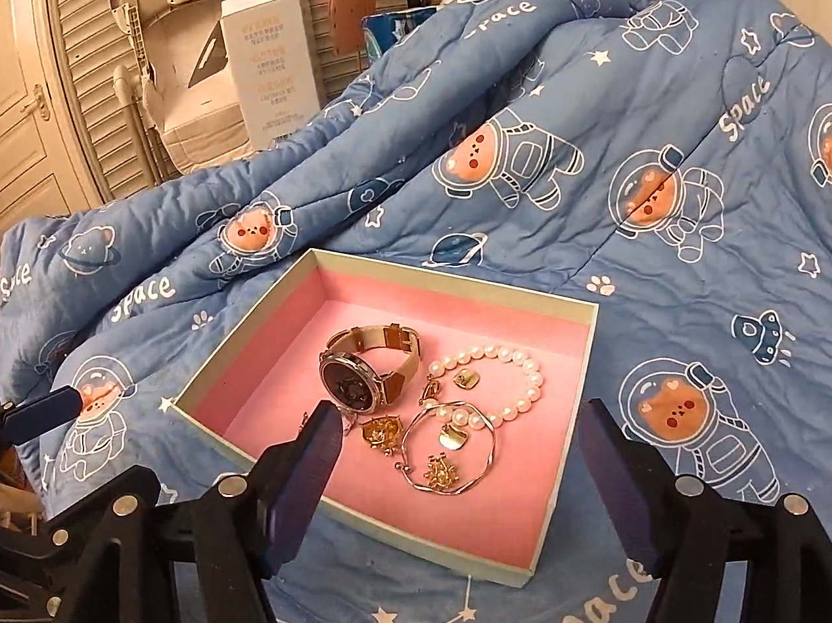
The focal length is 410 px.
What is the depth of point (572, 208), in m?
0.298
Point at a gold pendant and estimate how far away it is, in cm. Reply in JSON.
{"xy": [380, 432], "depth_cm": 21.6}
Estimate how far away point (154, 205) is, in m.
0.271
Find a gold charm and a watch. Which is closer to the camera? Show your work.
Gold charm: at (439, 476), depth ≈ 19.7 cm
Watch: at (351, 382), depth ≈ 21.7 cm
Depths: 19.7 < 21.7
Closer to the camera: gold charm
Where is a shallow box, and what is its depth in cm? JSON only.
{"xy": [253, 390], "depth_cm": 24.2}
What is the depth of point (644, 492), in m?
0.070
